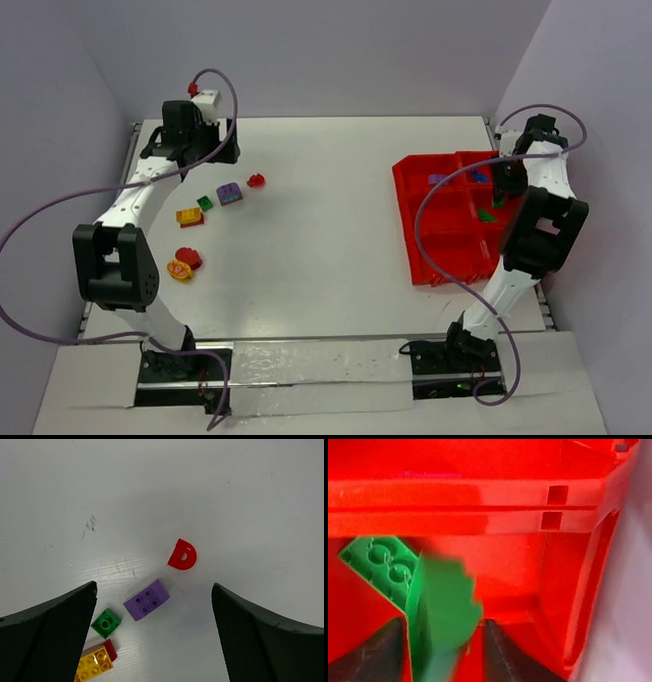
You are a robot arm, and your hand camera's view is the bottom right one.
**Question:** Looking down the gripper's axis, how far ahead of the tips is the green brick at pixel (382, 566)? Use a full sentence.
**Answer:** The along-axis distance from the fingertips to the green brick at pixel (382, 566) works out to 2.3 in.

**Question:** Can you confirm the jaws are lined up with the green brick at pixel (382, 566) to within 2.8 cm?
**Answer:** No

